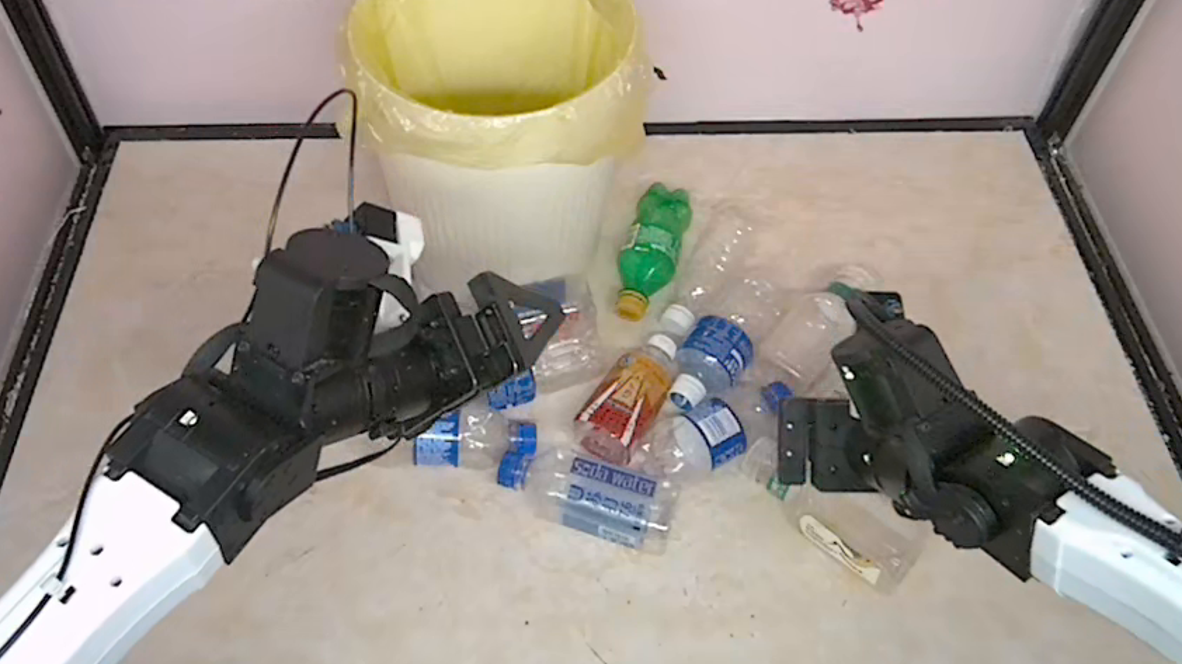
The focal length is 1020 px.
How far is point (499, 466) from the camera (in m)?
0.916
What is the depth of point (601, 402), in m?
0.937
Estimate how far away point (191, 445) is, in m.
0.500
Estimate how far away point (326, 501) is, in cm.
93.6
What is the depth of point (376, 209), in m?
0.683
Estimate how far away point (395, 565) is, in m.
0.900
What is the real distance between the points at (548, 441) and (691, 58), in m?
0.553
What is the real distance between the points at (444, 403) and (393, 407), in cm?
4.0
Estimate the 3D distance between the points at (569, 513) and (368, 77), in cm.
41.3
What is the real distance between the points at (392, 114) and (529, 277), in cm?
25.9
